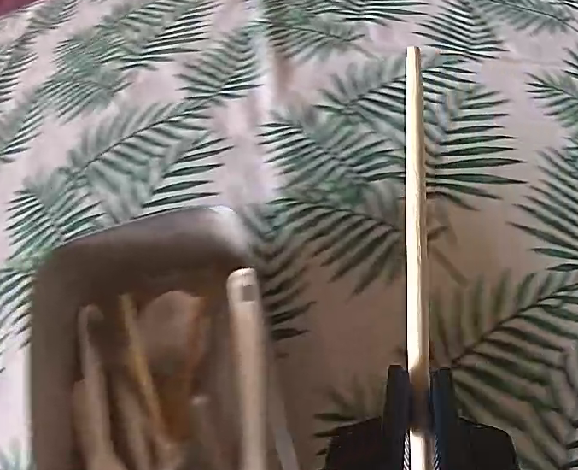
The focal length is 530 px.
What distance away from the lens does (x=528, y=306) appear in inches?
10.42

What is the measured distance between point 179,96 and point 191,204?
0.11 m

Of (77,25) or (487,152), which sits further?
(77,25)

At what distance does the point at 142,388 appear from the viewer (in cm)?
26.7

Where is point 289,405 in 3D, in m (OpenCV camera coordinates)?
(-0.002, 0.085, 0.256)

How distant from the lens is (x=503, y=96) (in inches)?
14.24

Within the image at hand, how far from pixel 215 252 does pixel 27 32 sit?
1.462 ft

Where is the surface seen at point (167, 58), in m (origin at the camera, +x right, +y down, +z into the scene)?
(-0.113, -0.153, 0.442)

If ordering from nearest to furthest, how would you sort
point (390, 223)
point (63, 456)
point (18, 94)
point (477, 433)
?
point (477, 433), point (63, 456), point (390, 223), point (18, 94)

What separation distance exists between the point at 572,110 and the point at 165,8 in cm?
40.3

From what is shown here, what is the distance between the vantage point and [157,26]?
481 millimetres

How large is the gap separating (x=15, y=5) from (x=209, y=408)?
3.118 feet

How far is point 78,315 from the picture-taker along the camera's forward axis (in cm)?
29.0

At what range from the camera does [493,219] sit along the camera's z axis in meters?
0.30

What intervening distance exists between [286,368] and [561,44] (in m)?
0.36

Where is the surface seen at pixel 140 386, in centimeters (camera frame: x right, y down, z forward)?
(-8.3, 7.9, 26.8)

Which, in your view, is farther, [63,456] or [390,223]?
[390,223]

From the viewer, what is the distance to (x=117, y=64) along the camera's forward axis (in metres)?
0.45

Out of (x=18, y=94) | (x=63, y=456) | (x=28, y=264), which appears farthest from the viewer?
(x=18, y=94)

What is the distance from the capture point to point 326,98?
381 mm

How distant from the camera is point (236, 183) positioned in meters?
0.34

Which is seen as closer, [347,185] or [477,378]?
[477,378]
